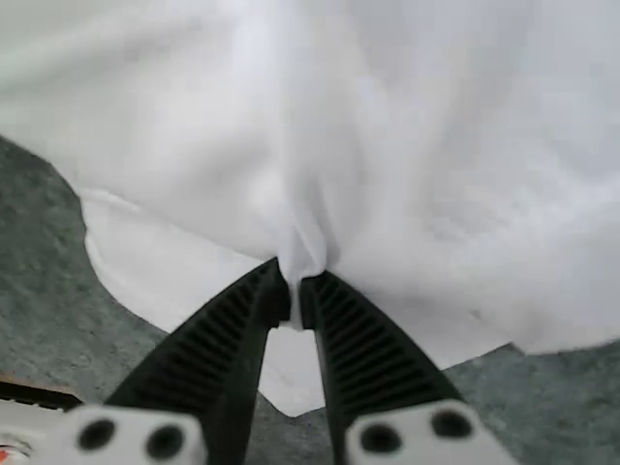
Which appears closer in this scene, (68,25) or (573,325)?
(68,25)

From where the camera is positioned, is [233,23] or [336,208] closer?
[233,23]

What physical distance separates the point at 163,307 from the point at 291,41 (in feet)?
0.329

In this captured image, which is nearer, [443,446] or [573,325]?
[443,446]

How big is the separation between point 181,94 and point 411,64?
0.054 meters

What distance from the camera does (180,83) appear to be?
0.105 m

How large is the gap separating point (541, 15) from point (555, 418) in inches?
5.42

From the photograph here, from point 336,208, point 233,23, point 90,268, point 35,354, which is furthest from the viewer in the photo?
point 35,354

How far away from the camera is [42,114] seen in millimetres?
112

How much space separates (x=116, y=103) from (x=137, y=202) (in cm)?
2.8

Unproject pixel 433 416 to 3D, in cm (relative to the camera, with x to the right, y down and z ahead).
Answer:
(2.2, 3.3, 7.6)

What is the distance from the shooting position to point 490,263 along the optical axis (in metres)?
0.120

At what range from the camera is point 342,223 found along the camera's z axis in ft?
0.396

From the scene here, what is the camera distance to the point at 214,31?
0.097 m

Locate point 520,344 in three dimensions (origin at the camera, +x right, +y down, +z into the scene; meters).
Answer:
(0.065, 0.036, 0.134)

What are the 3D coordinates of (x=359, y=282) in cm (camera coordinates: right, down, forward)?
(1.6, 1.7, 13.0)

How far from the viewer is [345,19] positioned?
0.299ft

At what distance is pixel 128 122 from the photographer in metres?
0.112

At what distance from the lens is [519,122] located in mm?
99

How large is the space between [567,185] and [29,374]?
0.824 feet

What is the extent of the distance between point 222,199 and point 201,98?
0.090 ft

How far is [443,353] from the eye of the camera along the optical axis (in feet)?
0.461

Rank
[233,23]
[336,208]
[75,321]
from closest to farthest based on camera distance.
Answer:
[233,23] < [336,208] < [75,321]
